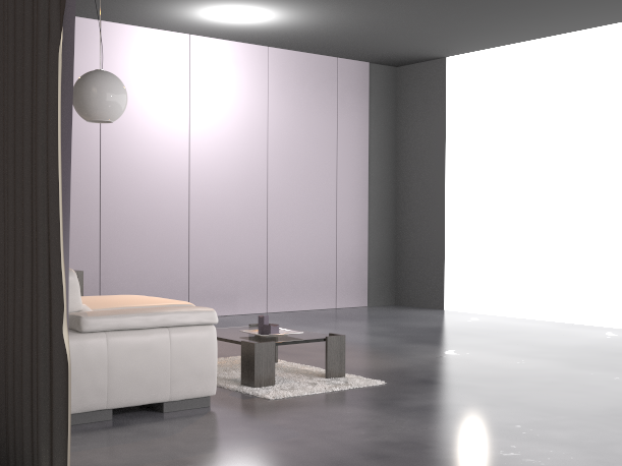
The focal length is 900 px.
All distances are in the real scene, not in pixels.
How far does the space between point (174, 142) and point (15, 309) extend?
700 cm

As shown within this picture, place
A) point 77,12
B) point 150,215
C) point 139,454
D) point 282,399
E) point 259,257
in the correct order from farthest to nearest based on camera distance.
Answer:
point 259,257 > point 150,215 > point 77,12 > point 282,399 > point 139,454

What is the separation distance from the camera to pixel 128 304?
6.56m

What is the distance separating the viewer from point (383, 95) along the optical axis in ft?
36.8

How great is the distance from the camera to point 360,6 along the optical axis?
8.27 m

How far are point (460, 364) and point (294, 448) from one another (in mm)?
2694

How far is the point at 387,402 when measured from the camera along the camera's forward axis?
5007 mm

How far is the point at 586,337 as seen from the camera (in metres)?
8.06

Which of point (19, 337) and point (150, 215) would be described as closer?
point (19, 337)

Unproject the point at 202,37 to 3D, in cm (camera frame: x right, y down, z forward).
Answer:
(-116, -208, 964)

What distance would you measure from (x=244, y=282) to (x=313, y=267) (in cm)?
96

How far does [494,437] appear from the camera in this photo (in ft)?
13.7

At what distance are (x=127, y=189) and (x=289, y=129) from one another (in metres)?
2.14

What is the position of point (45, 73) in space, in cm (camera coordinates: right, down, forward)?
(-71, -43, 243)

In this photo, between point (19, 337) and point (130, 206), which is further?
point (130, 206)

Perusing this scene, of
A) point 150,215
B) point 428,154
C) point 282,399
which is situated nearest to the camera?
point 282,399

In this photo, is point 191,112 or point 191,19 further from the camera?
point 191,112

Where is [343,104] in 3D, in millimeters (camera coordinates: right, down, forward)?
(392, -1544, 10821)

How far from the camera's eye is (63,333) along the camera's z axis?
2.28m

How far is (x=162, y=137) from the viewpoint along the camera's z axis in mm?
9371

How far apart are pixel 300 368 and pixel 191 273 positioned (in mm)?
3713

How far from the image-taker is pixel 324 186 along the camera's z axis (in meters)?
10.7

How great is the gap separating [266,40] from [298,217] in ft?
6.69
